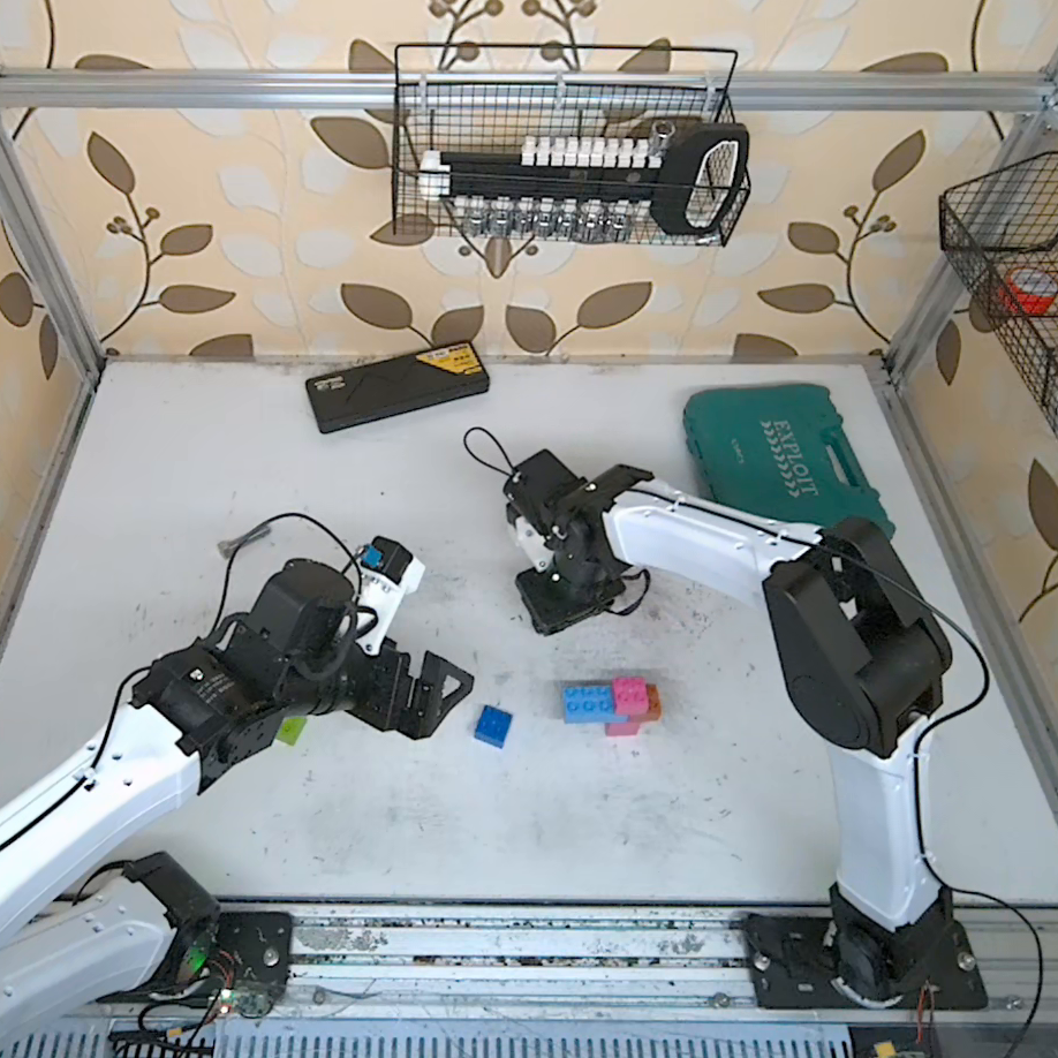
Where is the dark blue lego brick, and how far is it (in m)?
(493, 724), 0.880 m
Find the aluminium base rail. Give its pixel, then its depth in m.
(331, 961), 0.768 m
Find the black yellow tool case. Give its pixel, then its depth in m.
(371, 391), 1.170 m
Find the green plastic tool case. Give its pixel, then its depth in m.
(786, 451), 1.058 m
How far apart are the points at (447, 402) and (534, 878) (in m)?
0.60
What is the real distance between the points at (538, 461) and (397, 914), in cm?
44.1
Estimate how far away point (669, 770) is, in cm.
86.4
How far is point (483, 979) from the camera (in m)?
0.75
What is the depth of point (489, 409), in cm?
118.5
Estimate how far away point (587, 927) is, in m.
0.78
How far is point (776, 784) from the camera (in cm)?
86.2
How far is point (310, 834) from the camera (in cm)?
83.2
